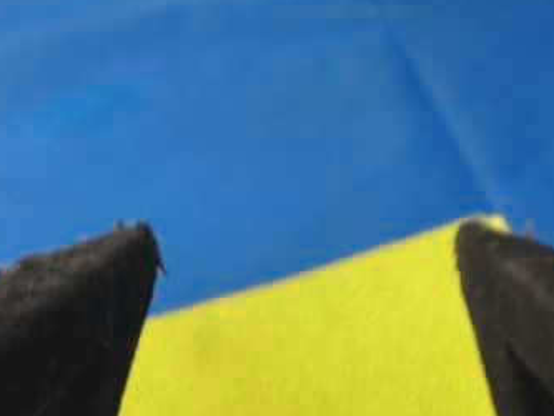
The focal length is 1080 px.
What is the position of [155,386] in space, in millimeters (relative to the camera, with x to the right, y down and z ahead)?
(-46, 68, 416)

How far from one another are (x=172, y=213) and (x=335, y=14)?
0.469ft

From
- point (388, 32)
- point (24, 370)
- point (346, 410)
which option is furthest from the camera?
point (388, 32)

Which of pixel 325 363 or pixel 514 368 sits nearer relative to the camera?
pixel 514 368

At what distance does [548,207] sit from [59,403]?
1.148 feet

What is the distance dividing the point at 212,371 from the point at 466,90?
182mm

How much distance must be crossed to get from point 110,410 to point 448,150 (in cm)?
35.8

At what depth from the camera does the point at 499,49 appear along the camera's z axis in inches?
20.21

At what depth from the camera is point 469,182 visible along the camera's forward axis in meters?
0.46

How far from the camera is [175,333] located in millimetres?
430

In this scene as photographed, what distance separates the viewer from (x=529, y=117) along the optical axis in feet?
1.58

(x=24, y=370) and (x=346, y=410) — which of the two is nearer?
(x=24, y=370)

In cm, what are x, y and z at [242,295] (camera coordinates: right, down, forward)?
(-1.4, 3.5, 43.8)

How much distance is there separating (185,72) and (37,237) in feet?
0.37

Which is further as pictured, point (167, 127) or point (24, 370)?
point (167, 127)

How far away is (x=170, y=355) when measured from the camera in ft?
1.39

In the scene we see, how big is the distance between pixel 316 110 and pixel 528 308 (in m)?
0.39

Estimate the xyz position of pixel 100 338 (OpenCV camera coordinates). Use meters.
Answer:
(-0.021, 0.016, 0.132)

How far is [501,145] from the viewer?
47.5 cm

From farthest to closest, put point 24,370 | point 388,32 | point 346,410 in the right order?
point 388,32
point 346,410
point 24,370

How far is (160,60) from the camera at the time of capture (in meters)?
0.54

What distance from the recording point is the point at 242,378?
1.355 ft

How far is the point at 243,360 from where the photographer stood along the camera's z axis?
418 mm
